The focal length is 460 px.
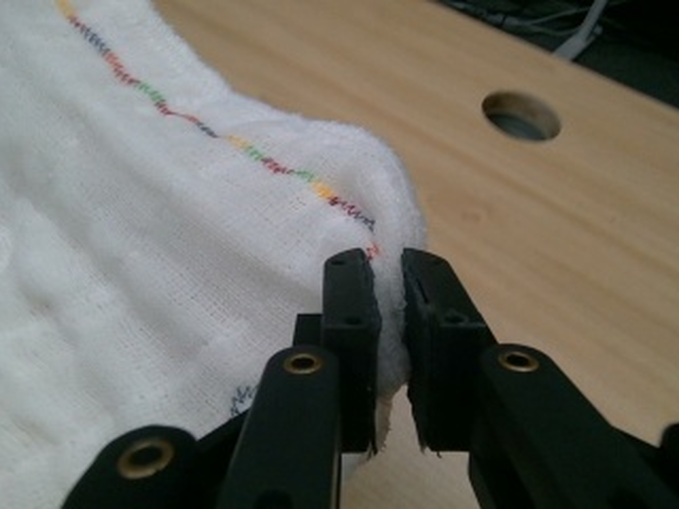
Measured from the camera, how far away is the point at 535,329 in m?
0.193

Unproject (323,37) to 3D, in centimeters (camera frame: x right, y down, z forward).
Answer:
(-1.1, -14.6, 30.9)

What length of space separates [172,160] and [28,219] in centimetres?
7.2

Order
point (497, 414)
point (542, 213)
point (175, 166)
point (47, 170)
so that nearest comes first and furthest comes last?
point (497, 414) → point (175, 166) → point (47, 170) → point (542, 213)

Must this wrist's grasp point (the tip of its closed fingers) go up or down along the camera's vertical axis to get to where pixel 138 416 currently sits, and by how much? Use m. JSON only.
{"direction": "down", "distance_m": 0.040}

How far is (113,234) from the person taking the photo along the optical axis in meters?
0.169

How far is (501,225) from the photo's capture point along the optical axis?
22.5 cm

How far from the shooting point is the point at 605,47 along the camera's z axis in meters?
1.638

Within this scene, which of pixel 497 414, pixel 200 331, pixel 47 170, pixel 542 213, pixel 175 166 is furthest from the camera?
pixel 542 213

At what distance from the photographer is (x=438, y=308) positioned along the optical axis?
0.081 metres

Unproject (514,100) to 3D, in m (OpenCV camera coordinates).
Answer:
(0.113, -0.099, 0.296)

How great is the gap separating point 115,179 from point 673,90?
1883 millimetres

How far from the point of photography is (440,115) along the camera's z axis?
0.271 metres

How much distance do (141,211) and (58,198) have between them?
0.043m

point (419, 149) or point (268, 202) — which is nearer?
point (268, 202)

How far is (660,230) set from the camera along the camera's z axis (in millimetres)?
235

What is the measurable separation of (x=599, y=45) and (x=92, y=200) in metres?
1.944

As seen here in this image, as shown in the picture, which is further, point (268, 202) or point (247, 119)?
point (247, 119)

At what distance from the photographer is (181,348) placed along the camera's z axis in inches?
5.73

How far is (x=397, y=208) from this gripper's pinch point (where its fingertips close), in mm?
29

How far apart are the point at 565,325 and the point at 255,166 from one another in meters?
0.144

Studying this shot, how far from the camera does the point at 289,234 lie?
0.440 ft

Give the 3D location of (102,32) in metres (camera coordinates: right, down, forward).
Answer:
(-0.098, -0.091, 0.190)

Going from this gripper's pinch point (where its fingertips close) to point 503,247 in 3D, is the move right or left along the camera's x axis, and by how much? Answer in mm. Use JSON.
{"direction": "right", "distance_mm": 68}

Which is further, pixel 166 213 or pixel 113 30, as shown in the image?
pixel 113 30

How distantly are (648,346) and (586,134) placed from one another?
0.140m

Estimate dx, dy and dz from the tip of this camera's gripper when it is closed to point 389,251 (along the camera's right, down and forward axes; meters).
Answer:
(0.003, -0.009, 0.011)
